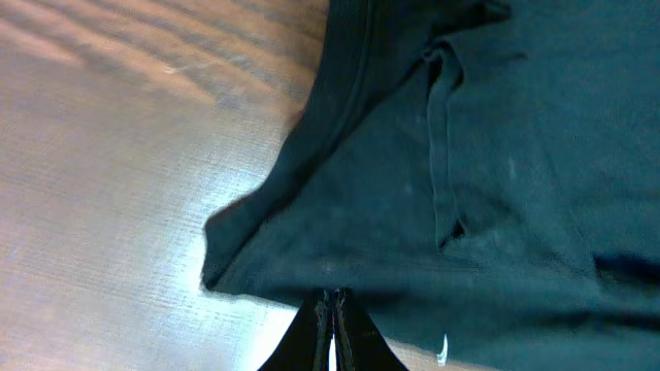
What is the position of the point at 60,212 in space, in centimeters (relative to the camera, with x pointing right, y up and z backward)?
(-13.4, -1.3, -16.4)

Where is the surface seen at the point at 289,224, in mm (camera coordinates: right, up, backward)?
(-22, -19, -169)

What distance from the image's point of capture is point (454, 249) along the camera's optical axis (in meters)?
0.178

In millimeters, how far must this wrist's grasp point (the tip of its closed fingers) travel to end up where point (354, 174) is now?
83

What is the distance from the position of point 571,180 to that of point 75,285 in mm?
268

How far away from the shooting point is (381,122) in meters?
0.162

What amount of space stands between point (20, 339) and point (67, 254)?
2.33 inches

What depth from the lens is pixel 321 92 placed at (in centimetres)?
15.8

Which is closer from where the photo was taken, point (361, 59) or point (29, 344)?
point (361, 59)

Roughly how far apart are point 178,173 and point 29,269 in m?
0.094

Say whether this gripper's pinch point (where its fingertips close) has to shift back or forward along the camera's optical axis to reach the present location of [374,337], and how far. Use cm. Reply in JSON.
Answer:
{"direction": "back", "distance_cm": 2.9}

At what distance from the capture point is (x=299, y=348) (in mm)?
62

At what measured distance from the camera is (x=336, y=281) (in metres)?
0.181

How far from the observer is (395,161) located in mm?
168

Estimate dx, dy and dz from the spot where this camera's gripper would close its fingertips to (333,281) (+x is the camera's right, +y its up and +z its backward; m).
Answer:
(0.002, -0.018, -0.086)

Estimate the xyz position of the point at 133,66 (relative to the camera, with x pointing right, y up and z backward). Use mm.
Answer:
(-90, 54, -150)

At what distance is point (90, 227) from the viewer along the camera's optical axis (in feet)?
0.546

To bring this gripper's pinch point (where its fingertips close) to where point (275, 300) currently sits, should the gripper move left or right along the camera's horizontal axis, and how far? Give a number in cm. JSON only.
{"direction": "left", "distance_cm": 3.0}

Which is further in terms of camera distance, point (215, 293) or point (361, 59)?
point (215, 293)

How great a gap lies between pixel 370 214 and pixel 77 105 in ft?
0.484

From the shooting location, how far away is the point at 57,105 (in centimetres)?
15.2

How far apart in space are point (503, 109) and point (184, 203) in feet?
0.543

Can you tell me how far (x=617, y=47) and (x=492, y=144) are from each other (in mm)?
74

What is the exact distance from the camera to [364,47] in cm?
15.4
